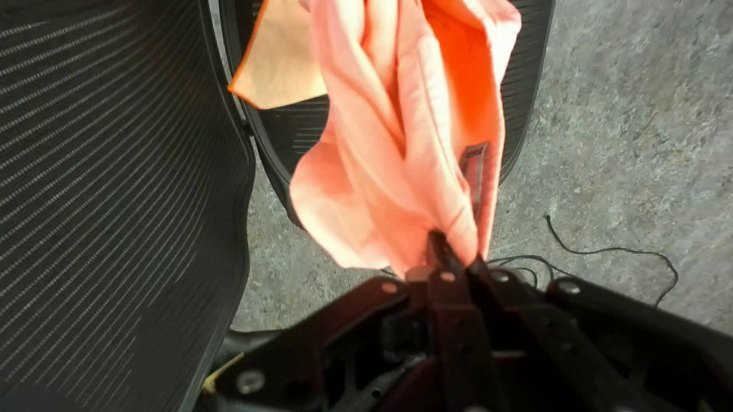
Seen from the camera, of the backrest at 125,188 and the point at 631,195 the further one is the point at 631,195.
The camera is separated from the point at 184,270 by 17.8in.
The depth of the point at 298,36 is 21.4in.
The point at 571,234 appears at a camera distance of 59.4in.
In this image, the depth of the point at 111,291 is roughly 14.4in.
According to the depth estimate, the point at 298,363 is 3.6in from the camera.
